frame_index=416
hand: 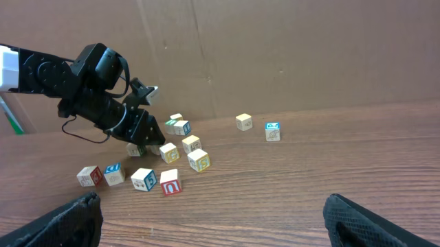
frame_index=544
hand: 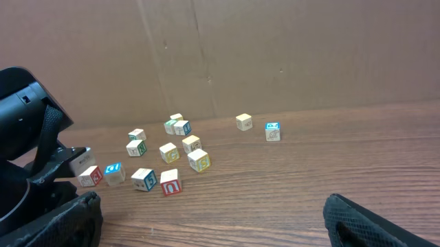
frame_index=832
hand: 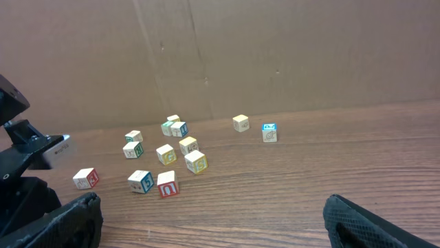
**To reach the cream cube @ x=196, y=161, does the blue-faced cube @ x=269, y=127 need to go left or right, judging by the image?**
left

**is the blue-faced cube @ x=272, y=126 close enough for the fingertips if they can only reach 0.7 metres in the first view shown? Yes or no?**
yes

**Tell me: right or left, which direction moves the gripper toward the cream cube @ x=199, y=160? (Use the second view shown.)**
left

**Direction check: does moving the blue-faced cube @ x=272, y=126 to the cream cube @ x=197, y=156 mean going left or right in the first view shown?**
left

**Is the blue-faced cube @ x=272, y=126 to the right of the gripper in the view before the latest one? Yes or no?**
yes

